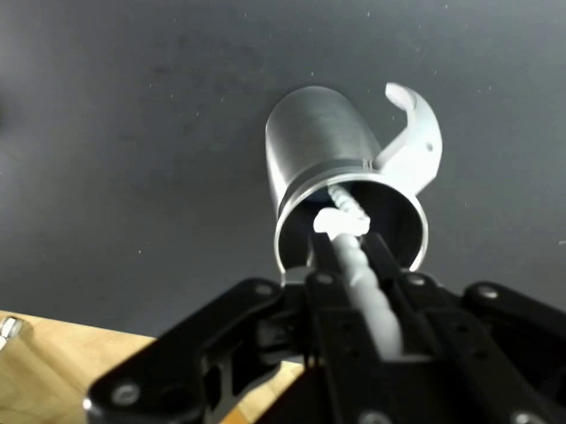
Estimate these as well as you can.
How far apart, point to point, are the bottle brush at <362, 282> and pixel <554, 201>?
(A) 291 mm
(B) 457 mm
B
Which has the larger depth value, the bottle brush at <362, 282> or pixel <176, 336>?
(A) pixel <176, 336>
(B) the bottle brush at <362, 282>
B
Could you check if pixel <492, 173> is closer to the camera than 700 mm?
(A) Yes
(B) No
A
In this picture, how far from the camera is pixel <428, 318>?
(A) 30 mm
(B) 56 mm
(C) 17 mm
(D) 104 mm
D
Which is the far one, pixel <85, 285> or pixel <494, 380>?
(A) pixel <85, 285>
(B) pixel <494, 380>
A
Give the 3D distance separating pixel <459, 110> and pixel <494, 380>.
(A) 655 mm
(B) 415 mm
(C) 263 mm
B
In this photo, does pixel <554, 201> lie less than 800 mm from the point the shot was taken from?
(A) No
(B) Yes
B
